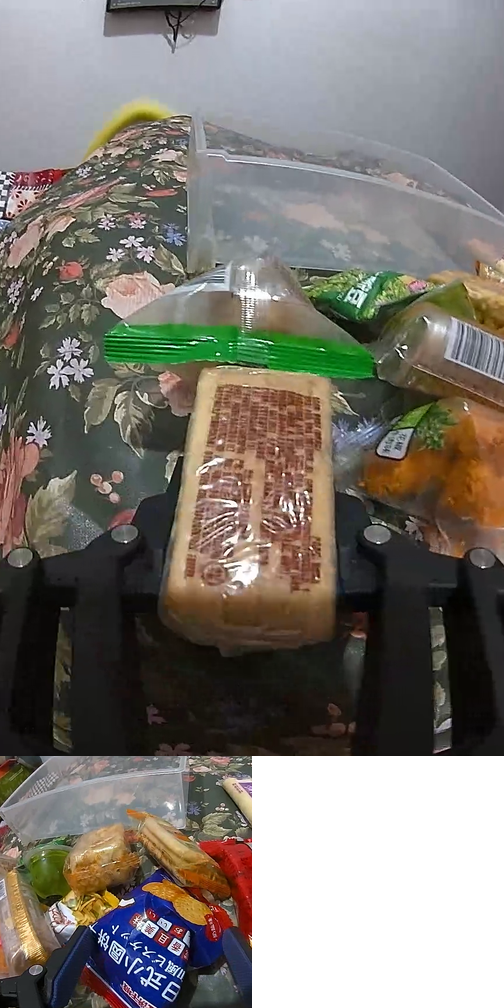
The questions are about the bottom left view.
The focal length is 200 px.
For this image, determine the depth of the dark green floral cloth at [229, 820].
About 0.188 meters from the camera.
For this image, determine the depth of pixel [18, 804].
About 0.216 meters from the camera.
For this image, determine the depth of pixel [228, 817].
About 0.189 meters from the camera.
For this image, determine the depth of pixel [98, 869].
About 0.145 meters from the camera.
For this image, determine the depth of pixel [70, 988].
About 0.078 meters from the camera.
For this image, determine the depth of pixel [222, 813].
About 0.196 meters from the camera.
